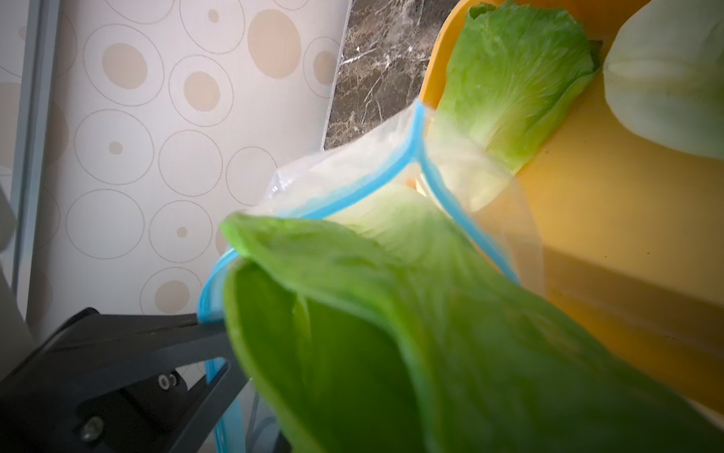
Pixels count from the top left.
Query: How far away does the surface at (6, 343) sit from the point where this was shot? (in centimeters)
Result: 11.8 centimetres
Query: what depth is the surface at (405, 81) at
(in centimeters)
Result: 49.0 centimetres
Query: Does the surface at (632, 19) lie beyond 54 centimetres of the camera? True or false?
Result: false
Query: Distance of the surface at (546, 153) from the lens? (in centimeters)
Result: 34.0 centimetres
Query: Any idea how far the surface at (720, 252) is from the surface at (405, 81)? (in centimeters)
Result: 35.6 centimetres
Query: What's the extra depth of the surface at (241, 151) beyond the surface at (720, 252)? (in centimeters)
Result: 34.9 centimetres
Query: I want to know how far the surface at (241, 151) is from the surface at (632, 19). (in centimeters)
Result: 53.2 centimetres
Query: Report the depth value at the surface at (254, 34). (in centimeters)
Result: 57.8 centimetres
